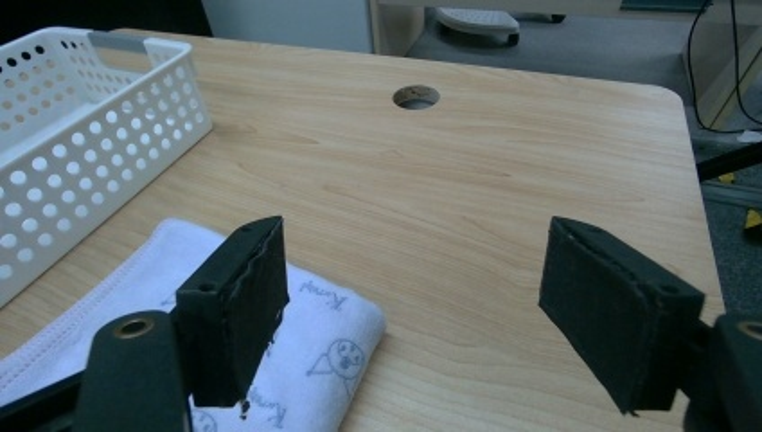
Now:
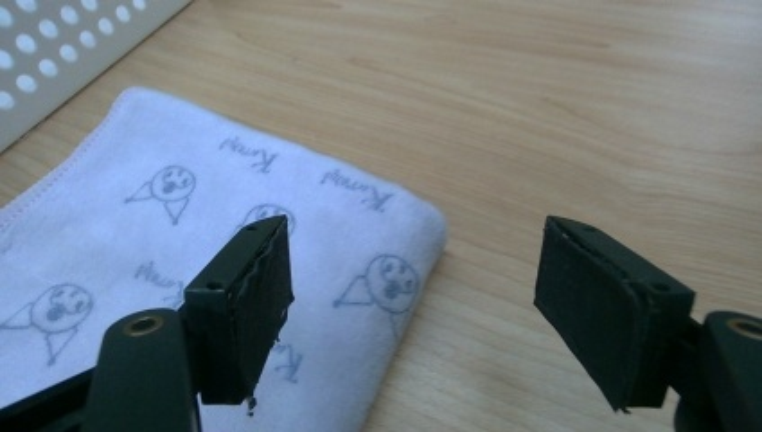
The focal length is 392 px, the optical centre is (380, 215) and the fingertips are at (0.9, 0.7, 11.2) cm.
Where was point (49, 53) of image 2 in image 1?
[100, 187]
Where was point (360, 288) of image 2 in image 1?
[324, 362]
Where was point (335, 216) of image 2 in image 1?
[308, 314]
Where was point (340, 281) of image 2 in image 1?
[311, 358]
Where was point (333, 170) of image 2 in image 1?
[308, 281]
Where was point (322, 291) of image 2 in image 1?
[299, 366]
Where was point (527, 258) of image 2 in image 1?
[444, 336]
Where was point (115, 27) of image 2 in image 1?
[147, 164]
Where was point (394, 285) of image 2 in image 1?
[347, 359]
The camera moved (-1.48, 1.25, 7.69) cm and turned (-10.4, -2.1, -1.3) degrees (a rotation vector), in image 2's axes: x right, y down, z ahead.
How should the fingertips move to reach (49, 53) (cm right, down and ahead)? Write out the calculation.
Match in image 1: (100, 187)
Lens distortion: small
Corrected for the turn = (100, 187) rotated by (10.4, 2.1, 1.3) degrees = (114, 109)
Disparity in x = 114 - 49 = 65 px
Pixels from centre = 114 - 380 = -266 px
Depth = (focal length · move right - pixels from centre · move ahead) / disparity = (392 · (-1.48) - (-266) · 7.69) / 65 = (-580.16 - (-2045.54)) / 65 = 1465.38 / 65 = 22.5 cm
Right of the camera ≈ -19.2 cm
Down from the camera ≈ -9.4 cm
Offset = (right, down, depth) - fingertips = (-19.2, -9.4, 22.5) - (0.9, 0.7, 11.2) = (-20.1, -10.1, 11.3) cm
Between the fingers? no
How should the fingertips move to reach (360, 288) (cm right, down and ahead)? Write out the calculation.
Match in image 1: (324, 362)
Lens distortion: small
Corrected for the turn = (324, 362) rotated by (10.4, 2.1, 1.3) degrees = (339, 284)
Disparity in x = 339 - 360 = -21 px
Pixels from centre = 339 - 380 = -41 px
Depth = (focal length · move right - pixels from centre · move ahead) / disparity = (392 · (-1.48) - (-41) · 7.69) / (-21) = (-580.16 - (-315.29)) / (-21) = -264.87 / (-21) = 12.6 cm
Right of the camera = (x - centre x) · depth / focal length = (360 - 380) · 12.6 / 392 = -0.6 cm
Down from the camera = (y - centre y) · depth / focal length = (288 - 215) · 12.6 / 392 = 2.3 cm
Offset = (right, down, depth) - fingertips = (-0.6, 2.3, 12.6) - (0.9, 0.7, 11.2) = (-1.5, 1.6, 1.4) cm
Between the fingers? no
